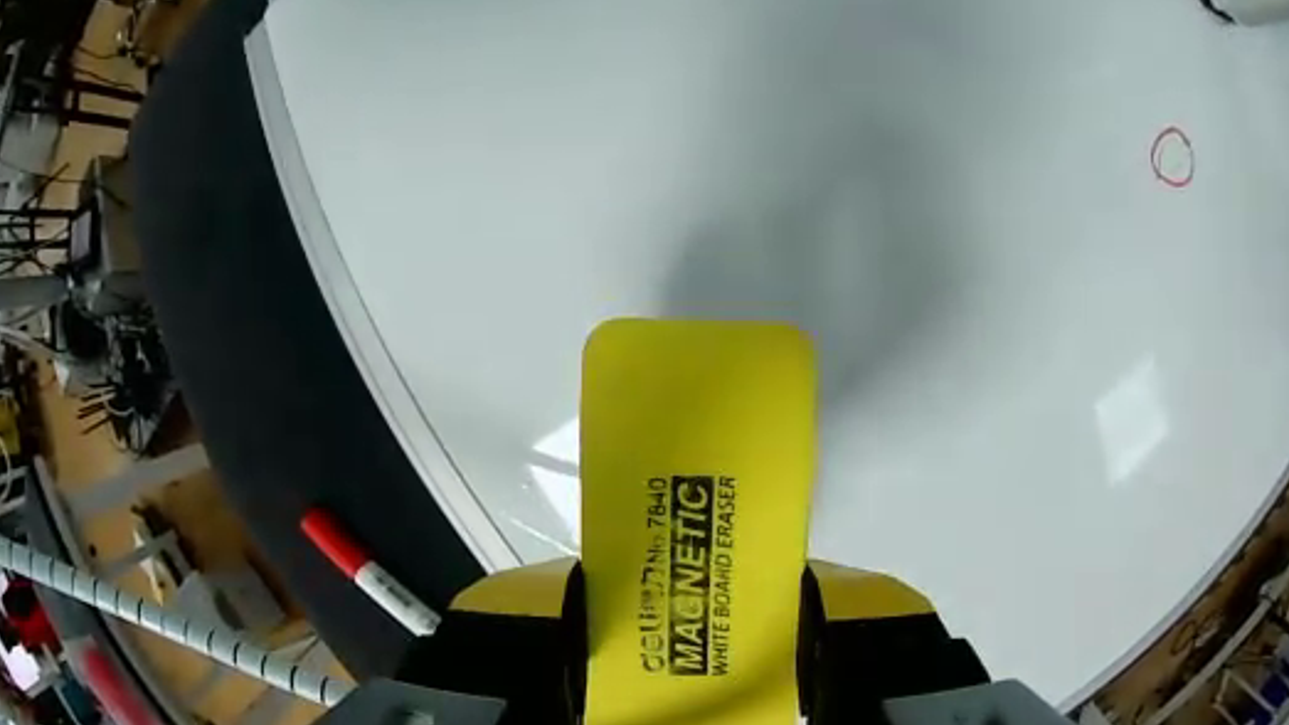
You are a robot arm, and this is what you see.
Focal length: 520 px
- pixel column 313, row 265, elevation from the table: 0.0 cm
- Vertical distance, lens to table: 17.2 cm
